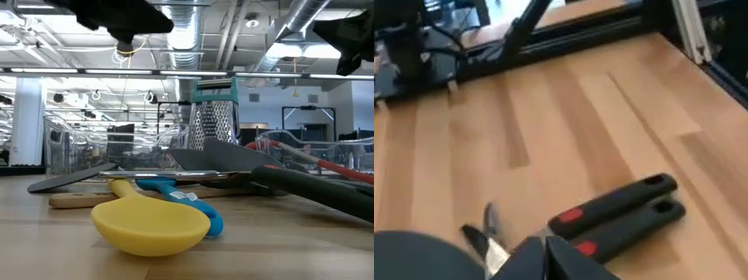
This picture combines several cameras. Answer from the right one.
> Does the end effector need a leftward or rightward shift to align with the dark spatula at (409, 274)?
Left, as far as I can tell.
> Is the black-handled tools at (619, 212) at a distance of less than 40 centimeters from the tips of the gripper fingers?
yes
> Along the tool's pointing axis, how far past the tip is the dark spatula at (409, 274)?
It's 14 centimeters.
